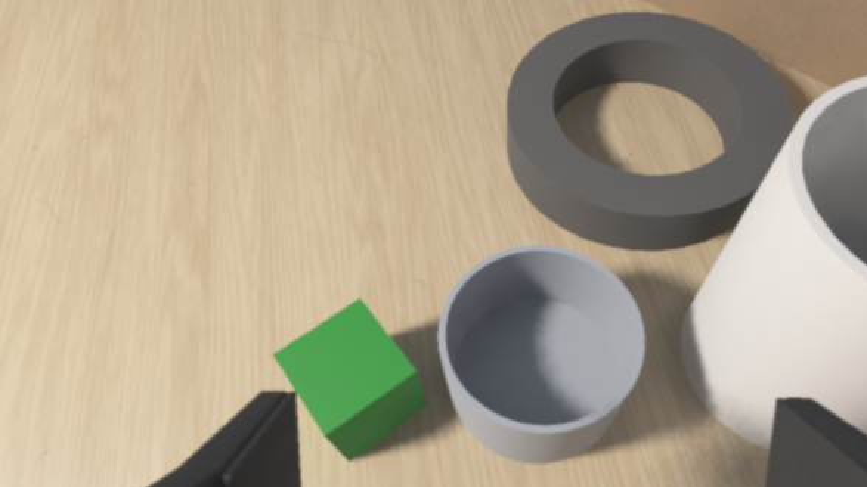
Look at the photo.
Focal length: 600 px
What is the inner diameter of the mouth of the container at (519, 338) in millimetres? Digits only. 57
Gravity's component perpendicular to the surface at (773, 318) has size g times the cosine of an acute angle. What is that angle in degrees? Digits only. 90
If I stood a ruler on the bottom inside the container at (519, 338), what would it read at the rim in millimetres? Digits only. 32
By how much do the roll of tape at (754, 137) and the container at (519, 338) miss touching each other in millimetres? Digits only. 33
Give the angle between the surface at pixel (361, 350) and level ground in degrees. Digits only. 0
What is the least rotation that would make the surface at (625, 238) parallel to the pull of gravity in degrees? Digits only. 0
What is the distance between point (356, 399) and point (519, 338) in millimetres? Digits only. 64
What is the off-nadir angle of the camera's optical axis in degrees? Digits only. 34
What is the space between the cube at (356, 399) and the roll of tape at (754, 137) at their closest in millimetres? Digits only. 85
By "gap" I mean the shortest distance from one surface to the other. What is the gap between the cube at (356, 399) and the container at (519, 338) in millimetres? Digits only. 8
